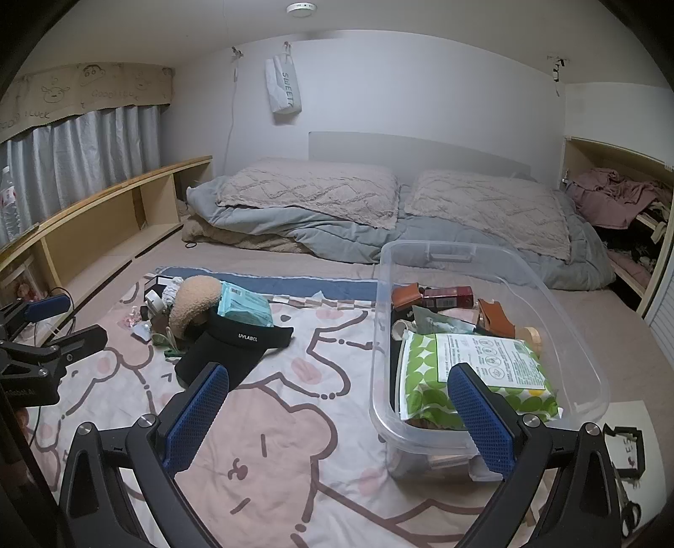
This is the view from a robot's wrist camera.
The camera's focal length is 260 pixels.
How far from the camera would you say the cap @ 228,350 is? Use inches. Answer: 16.8
What's the range from the camera to the red box @ 447,297? Use inches. Answer: 16.1
Determine whether the green patterned pack @ 497,364 is positioned at a distance of less than 3.6 in from the camera. Write 1 for yes and 0 for no. Answer: 0
camera to the spot at 185,254 distance pls
Use inches. Answer: 33.1
